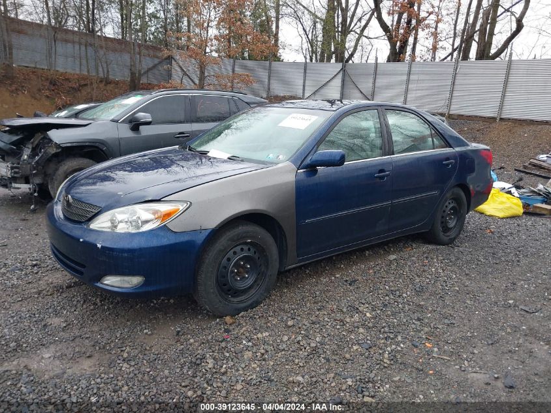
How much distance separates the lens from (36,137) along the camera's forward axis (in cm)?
578

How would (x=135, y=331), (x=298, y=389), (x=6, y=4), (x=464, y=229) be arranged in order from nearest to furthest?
(x=298, y=389) < (x=135, y=331) < (x=464, y=229) < (x=6, y=4)

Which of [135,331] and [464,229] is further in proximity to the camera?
[464,229]

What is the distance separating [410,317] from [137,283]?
2.14 metres

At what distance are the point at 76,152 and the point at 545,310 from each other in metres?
5.86

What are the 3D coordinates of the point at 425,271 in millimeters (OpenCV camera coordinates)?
(1534, 659, 4333)

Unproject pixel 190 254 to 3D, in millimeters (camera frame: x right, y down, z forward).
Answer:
(-583, 329, 2929)

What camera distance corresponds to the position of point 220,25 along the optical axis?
15.2 meters

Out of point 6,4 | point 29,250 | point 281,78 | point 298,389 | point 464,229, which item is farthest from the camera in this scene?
point 281,78

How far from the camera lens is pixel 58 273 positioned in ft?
12.9

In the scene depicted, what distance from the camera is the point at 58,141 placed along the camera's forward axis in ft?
18.4

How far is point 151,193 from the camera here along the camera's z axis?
2.97 meters

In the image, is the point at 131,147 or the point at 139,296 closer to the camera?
the point at 139,296

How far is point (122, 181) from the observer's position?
10.7 feet

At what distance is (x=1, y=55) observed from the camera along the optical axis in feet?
58.8

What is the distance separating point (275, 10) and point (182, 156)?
70.1 ft

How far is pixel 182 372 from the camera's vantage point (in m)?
2.66

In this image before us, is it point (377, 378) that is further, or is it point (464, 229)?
point (464, 229)

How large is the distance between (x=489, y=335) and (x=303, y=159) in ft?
6.54

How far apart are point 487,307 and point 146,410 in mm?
2880

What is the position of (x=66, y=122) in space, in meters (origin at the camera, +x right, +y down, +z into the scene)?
(-2.86, -1.15, 5.82)

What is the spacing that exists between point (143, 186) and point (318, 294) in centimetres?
174

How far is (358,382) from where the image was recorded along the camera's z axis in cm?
265
